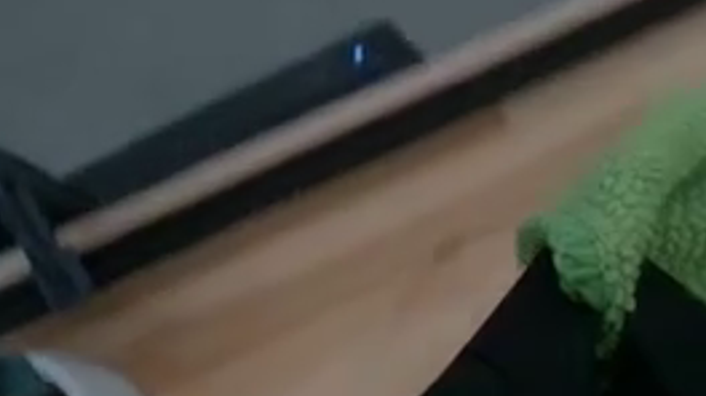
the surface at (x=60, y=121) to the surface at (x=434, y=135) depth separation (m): 0.99
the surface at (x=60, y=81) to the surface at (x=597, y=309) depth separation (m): 1.44
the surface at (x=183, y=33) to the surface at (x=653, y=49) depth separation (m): 1.02
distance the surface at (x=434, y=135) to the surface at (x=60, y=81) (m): 1.15
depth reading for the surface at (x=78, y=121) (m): 1.49
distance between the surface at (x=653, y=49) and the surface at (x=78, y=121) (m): 1.17
